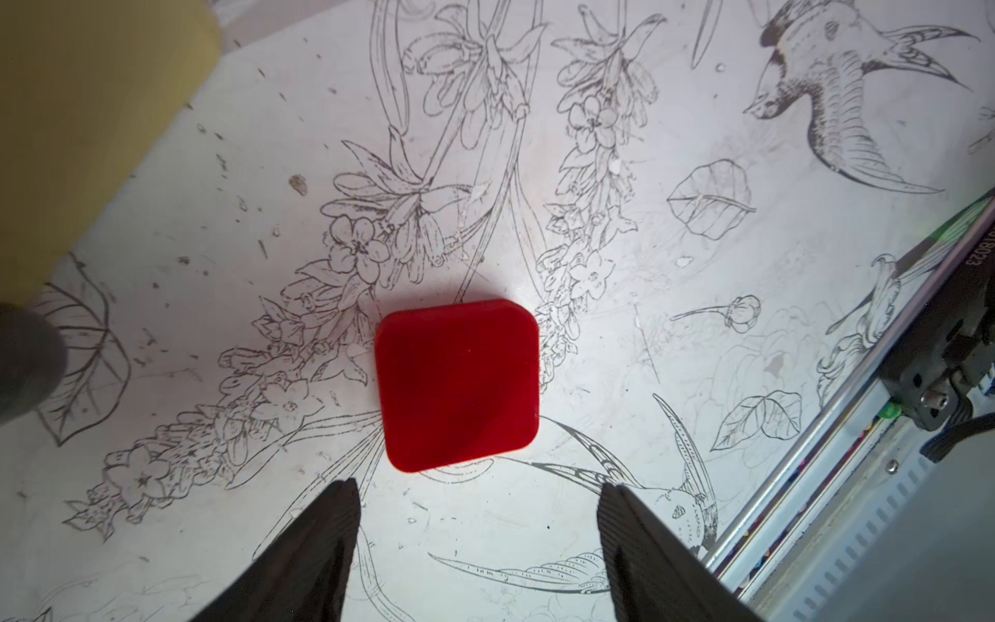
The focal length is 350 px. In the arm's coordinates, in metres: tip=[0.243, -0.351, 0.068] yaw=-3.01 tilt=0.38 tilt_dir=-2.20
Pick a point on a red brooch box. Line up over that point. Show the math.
Red brooch box: at (457, 384)
Going straight down, the gripper lands at: (458, 437)
Error right in the picture ≈ 0.000 m
Error up in the picture ≈ 0.019 m
Picture right, in the arm's axes = (cos(yaw), sin(yaw)) = (cos(-3.01), sin(-3.01)) = (-0.991, -0.131)
Picture up, in the arm's axes = (-sin(yaw), cos(yaw)) = (0.131, -0.991)
Move = error right × picture right + error up × picture up = 0.000 × (-0.991, -0.131) + 0.019 × (0.131, -0.991) = (0.002, -0.019) m
Goal = tip + move = (0.243, -0.351) + (0.002, -0.019) = (0.245, -0.370) m
Distance to move = √(0.002² + (-0.019)²) = 0.019 m
Lined up already (within 0.02 m)? 0.019 < 0.02, so yes
